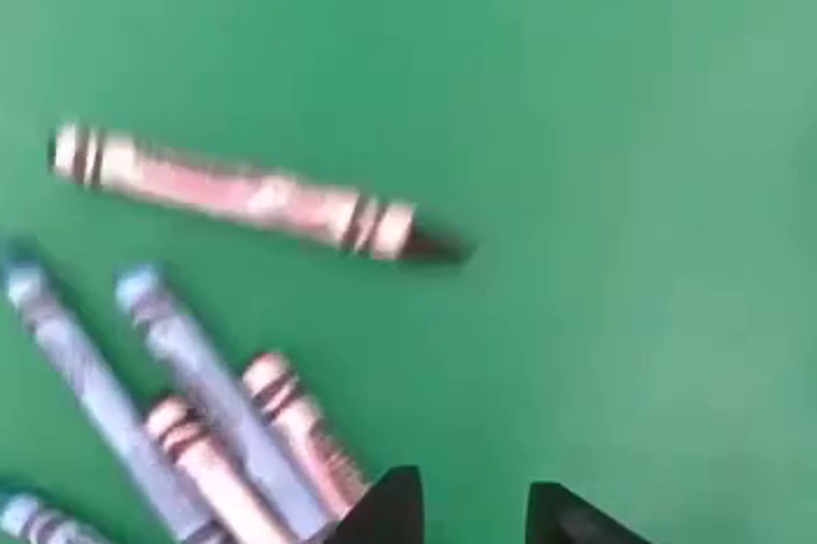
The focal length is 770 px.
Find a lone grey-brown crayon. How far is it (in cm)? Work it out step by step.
Location: (255, 190)
Opposite edges: (49, 147), (467, 249)
Span in pixels = sqrt((467 - 49)^2 + (249 - 147)^2) = 430 px
Real span ≈ 9.2 cm
Distance from the camera = focal length * real span / span in pixels = 770 * 9.2 / 430 = 16.5 cm
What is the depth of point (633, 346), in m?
0.16
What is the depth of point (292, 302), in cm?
16.2
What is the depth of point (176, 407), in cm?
15.8
